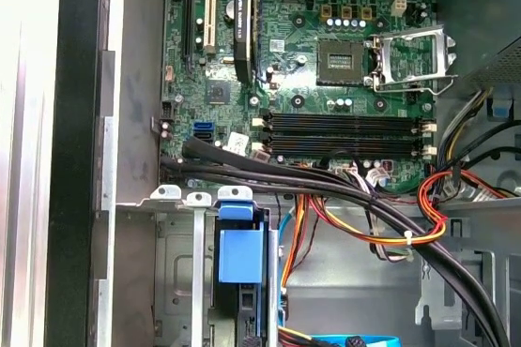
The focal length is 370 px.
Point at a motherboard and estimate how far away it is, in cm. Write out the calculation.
Position in the image: (273, 57)
Opposite edges: (163, 71), (430, 84)
Span in pixels = √((430 − 163)² + (84 − 71)²) = 267 px
Physical span ≈ 23.7 cm
Distance = focal length × physical span / span in pixels = 370 × 23.7 / 267 = 32.8 cm
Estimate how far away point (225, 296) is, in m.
0.187
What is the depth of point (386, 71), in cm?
32.8
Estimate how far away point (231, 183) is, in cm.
25.5
